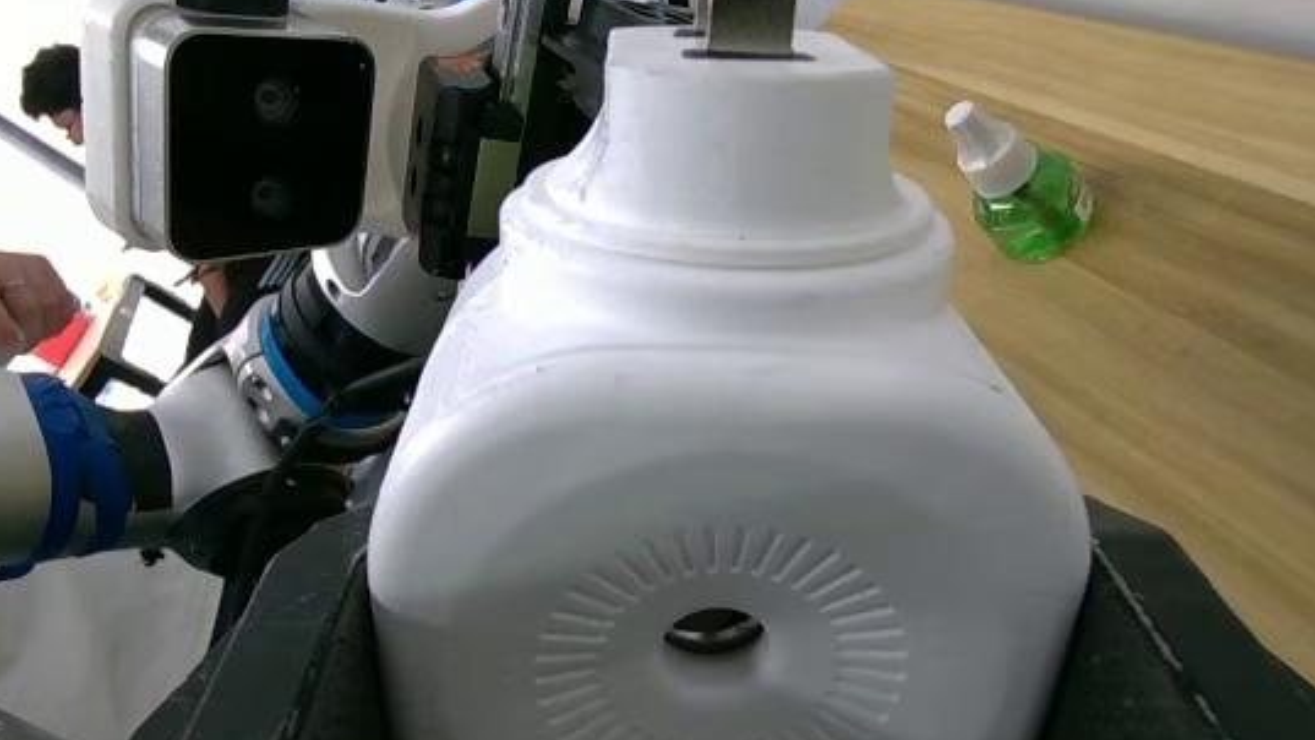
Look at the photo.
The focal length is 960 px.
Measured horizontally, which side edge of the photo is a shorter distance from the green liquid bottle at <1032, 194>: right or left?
right
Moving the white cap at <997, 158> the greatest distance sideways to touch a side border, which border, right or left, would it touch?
left
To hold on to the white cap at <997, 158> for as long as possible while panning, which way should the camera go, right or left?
right
